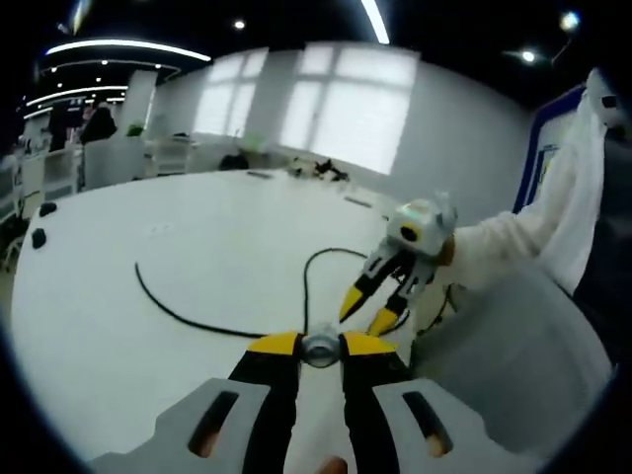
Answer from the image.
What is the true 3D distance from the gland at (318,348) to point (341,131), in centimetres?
260.1 centimetres.
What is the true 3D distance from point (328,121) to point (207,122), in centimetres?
229.6 centimetres.
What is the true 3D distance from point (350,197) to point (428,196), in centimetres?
139.8 centimetres.
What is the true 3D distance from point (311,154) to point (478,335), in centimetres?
262.8 centimetres.
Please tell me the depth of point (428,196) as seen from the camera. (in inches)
84.2 inches.
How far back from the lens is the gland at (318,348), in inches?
3.9 inches.
